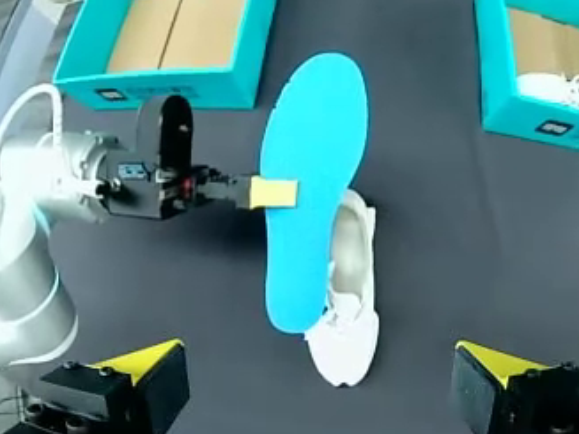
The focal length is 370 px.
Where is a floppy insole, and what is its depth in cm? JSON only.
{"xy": [316, 135], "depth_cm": 31.6}
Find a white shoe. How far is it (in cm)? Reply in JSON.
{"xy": [342, 339], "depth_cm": 48.7}
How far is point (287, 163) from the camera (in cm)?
32.0
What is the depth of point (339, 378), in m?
0.504
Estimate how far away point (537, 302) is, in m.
0.546
